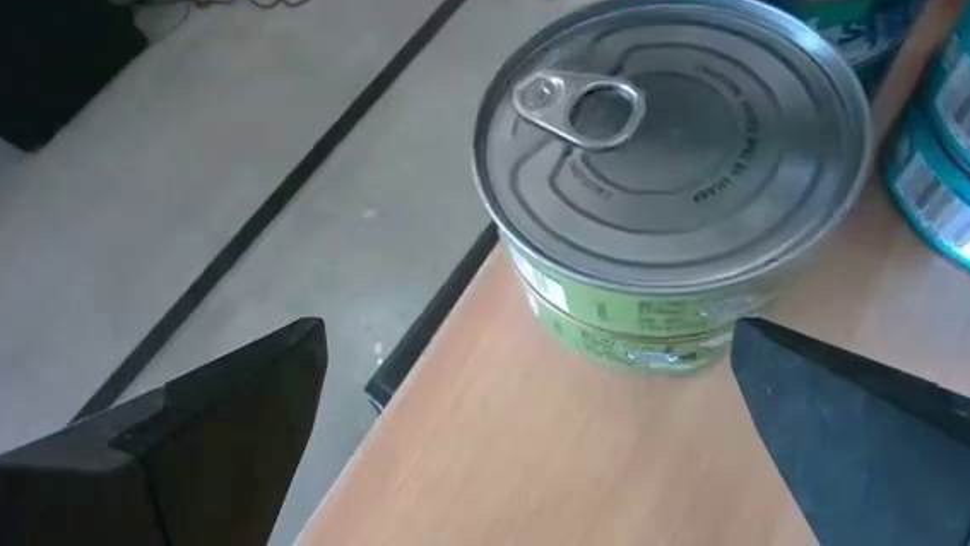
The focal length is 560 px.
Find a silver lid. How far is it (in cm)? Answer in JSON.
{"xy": [673, 144], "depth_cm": 12.0}
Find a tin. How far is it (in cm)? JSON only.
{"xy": [969, 219], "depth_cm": 14.4}
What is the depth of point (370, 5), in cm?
183.9
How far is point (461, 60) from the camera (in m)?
1.61
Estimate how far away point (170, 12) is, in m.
2.12
